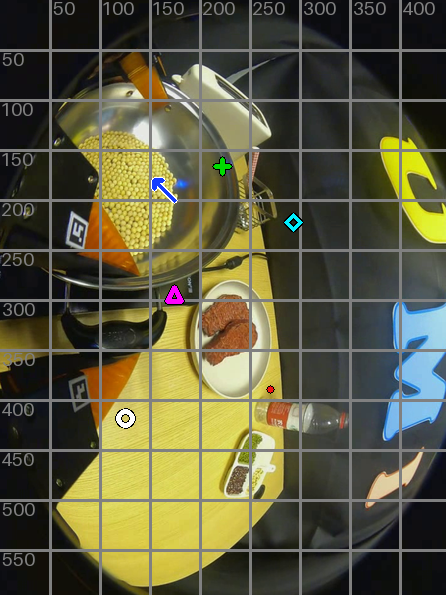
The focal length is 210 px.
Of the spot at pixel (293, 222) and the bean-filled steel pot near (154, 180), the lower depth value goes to the bean-filled steel pot near (154, 180).
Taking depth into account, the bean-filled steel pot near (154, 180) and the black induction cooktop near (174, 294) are 136 millimetres apart.
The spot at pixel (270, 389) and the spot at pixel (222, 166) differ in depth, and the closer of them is the spot at pixel (222, 166).
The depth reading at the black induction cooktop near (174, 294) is 217 millimetres.
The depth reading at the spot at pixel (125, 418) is 198 millimetres.
